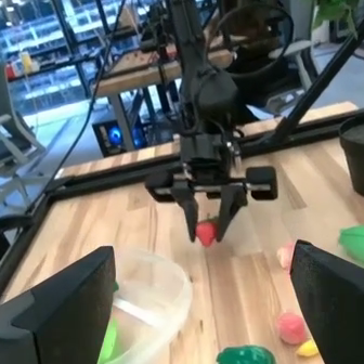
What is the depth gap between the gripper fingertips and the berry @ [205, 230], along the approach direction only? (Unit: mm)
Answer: 336
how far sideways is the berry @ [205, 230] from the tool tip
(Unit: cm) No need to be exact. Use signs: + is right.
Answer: +4
